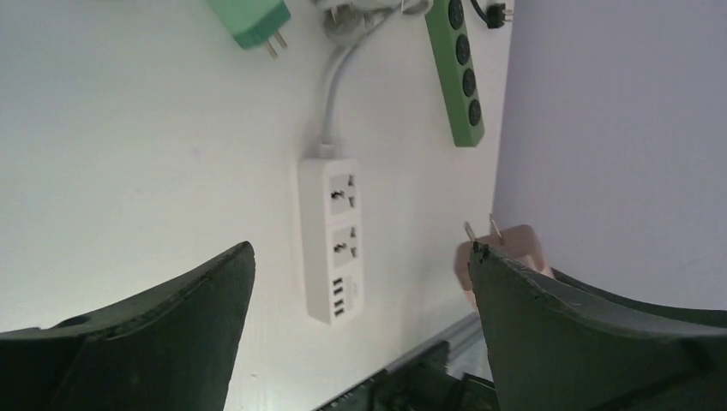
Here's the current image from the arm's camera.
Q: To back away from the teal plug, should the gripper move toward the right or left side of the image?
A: right
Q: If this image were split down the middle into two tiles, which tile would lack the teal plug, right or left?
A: right
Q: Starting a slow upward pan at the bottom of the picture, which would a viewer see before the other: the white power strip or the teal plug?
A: the white power strip
